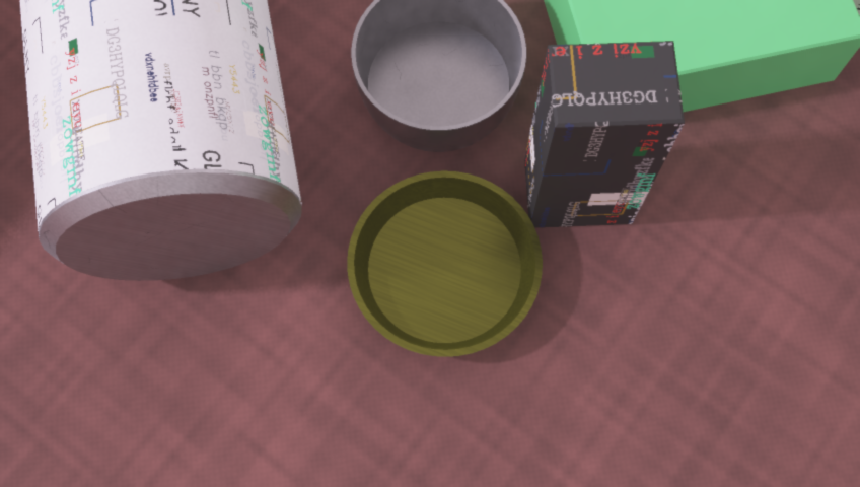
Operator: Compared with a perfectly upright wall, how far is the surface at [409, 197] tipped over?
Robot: 30 deg.
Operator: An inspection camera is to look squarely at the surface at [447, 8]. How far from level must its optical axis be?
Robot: 10 deg.
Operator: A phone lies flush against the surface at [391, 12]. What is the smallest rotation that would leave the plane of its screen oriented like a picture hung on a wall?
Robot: 6 deg.
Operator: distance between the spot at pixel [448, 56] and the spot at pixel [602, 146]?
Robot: 0.096m.
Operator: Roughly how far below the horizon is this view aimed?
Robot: 71 deg.
